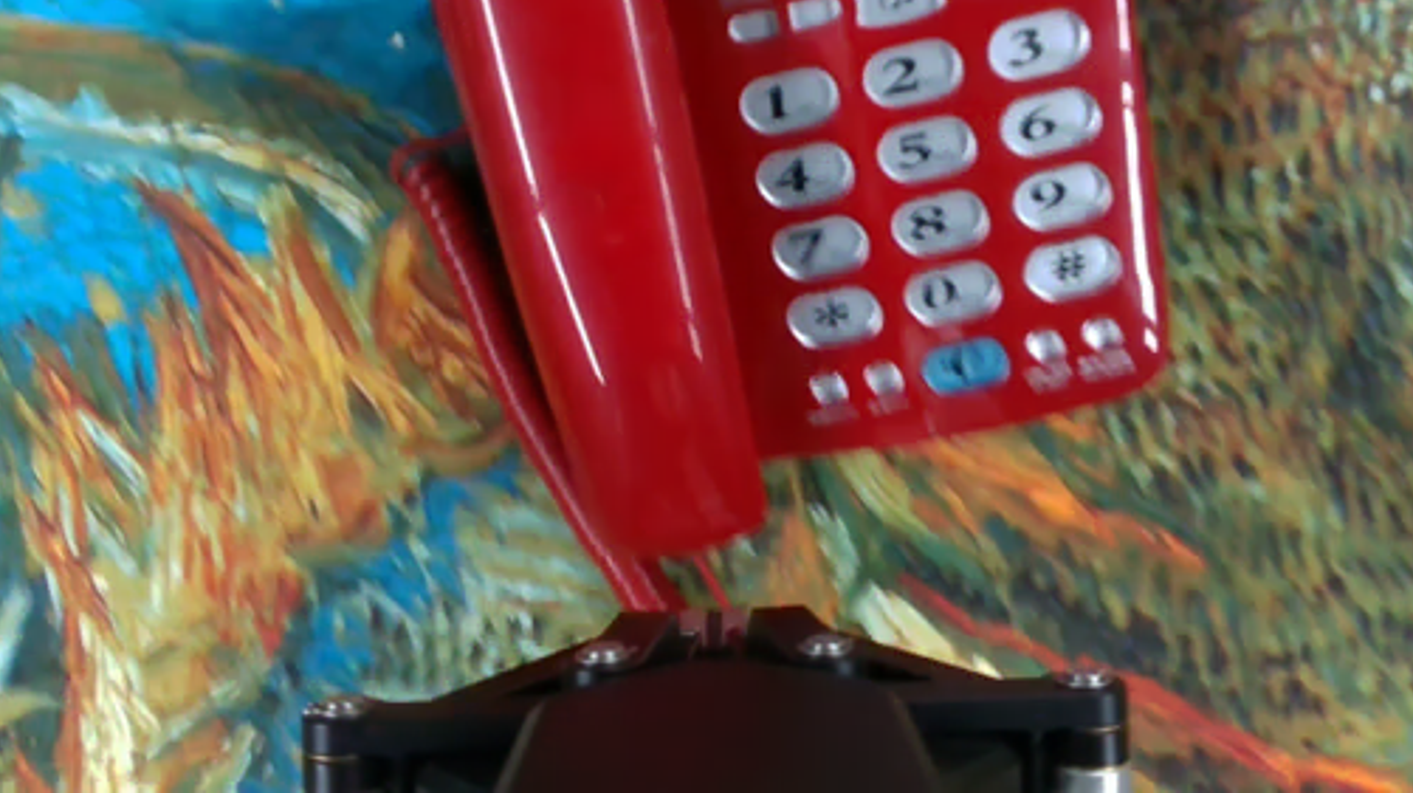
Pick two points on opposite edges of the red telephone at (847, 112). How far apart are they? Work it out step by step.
Physical size ≈ 15.9 cm
Edge pixels: (482, 174), (1138, 64)
Size in the image = √((1138 - 482)² + (174 - 64)²) = 665 px
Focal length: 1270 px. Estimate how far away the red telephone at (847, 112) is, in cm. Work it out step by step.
Distance = focal length × physical size / size in the image = 1270 × 15.9 / 665 = 30.4 cm
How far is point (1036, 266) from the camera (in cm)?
31.7
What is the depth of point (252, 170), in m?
0.358
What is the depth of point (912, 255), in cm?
31.8
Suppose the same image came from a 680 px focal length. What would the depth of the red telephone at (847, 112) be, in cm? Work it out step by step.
Distance = focal length × physical size / size in the image = 680 × 15.9 / 665 = 16.3 cm
